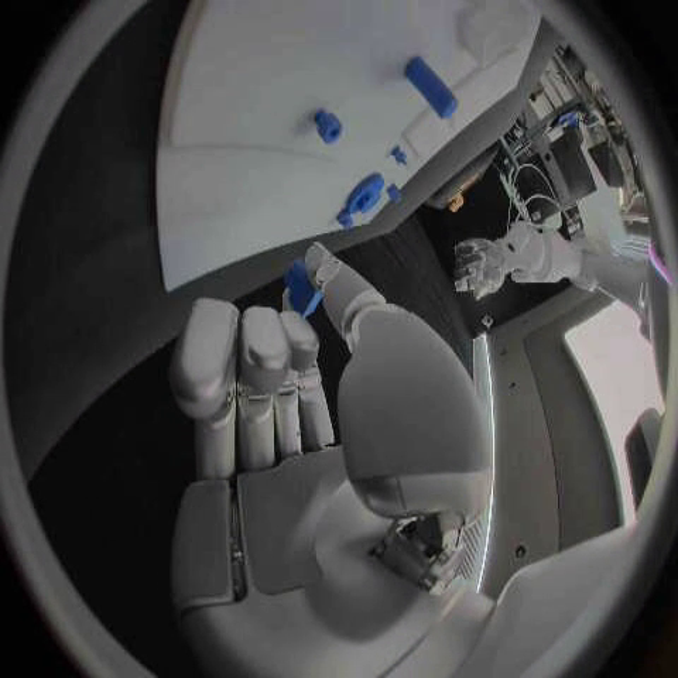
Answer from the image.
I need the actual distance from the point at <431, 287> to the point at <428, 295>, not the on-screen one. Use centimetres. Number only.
21.6
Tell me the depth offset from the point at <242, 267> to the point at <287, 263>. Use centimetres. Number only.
9.4
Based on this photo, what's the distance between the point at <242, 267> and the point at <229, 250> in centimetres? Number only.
5.3
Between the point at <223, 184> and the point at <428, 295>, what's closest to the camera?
point at <223, 184>
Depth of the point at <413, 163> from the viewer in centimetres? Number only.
24.2
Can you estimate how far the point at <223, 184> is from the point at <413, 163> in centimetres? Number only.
29.0
